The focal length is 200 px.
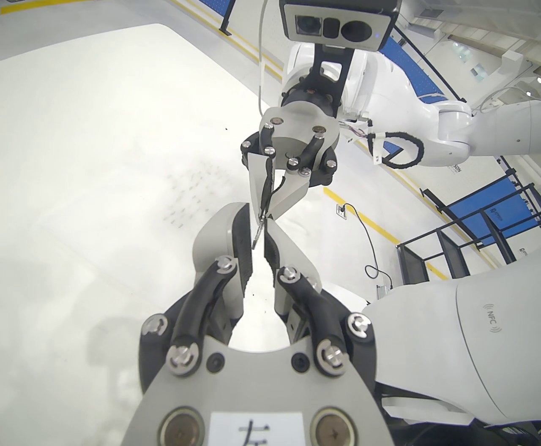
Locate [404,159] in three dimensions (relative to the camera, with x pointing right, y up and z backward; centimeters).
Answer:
(238.8, 107.8, -332.7)

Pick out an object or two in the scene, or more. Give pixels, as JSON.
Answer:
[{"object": "key", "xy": [258, 232]}]

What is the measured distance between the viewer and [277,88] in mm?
2401

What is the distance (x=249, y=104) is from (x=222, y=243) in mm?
546

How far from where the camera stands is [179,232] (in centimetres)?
27.1

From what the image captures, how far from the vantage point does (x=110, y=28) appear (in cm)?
135.8

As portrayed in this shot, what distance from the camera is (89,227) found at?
0.219m

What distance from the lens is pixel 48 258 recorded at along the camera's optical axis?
0.188 m

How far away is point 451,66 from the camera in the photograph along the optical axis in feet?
7.694

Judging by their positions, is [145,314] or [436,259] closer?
[145,314]

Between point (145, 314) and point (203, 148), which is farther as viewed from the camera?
point (203, 148)

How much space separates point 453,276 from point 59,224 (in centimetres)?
225.0

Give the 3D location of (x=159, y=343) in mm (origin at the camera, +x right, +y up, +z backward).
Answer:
(-34, -40, -65)

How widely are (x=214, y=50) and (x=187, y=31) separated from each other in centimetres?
31.6

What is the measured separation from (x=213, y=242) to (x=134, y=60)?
1.622 feet

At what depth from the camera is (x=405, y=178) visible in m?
3.589

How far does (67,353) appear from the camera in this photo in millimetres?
166

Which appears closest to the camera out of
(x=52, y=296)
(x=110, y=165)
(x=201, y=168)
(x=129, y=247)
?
(x=52, y=296)
